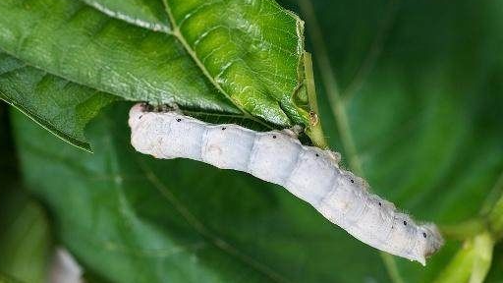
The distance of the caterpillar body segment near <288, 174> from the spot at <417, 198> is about 8.5 cm.
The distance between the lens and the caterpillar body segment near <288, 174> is 23.2 cm.
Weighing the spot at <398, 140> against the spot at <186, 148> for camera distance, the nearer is the spot at <186, 148>.
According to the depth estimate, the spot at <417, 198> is 30.7 cm from the camera.
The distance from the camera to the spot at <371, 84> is 31.0 cm.
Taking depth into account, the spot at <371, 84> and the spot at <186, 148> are 8.8 cm apart.
